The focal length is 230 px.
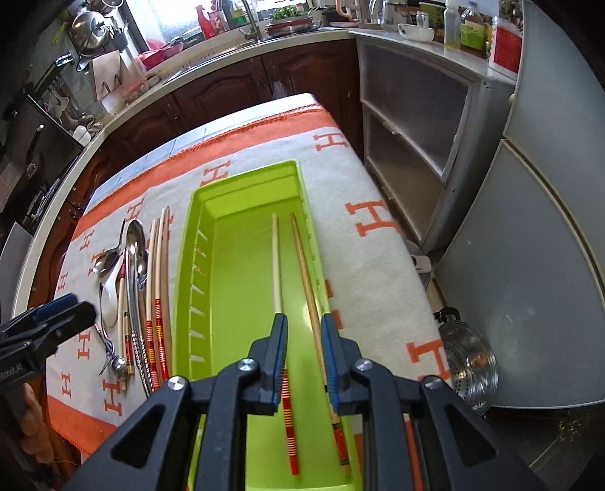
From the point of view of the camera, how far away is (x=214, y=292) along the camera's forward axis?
20.8 centimetres

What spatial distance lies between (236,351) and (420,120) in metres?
0.68

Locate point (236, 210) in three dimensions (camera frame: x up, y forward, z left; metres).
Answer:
(0.056, 0.249, 0.075)

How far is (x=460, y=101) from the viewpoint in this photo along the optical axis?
319 millimetres

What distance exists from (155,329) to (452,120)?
0.66 meters

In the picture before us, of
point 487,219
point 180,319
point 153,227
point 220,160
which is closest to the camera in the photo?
point 180,319

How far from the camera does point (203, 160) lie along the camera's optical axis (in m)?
0.34

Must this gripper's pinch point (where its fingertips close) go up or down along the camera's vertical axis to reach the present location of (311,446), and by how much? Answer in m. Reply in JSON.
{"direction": "down", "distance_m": 0.101}

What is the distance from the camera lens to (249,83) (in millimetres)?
675

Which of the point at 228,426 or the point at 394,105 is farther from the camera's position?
the point at 394,105

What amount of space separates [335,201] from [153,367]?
252 mm

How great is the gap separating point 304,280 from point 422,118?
59.5 cm

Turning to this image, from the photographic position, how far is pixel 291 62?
2.073 ft

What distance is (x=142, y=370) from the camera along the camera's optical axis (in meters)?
0.18

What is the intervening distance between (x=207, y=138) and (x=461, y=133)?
0.54 metres

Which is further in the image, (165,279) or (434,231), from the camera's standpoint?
(434,231)

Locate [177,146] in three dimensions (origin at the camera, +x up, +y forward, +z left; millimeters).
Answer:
(248, 405, 274)

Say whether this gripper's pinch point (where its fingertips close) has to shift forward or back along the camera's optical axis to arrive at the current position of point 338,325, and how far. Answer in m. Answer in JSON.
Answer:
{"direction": "forward", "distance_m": 0.046}

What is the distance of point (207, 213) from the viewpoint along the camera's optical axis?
0.790 feet

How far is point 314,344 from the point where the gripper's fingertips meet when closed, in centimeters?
4.9

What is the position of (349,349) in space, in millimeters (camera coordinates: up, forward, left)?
(-37, 90, -19)

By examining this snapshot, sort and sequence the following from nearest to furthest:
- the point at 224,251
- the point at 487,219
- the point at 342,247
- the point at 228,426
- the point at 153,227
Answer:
the point at 228,426, the point at 342,247, the point at 224,251, the point at 153,227, the point at 487,219

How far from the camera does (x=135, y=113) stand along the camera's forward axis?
59.5cm

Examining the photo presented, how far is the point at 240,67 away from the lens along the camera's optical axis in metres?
0.61

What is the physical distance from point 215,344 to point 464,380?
0.59 metres

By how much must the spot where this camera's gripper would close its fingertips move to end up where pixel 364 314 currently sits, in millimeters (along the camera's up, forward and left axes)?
(-6, 46, -47)

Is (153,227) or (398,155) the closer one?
(153,227)
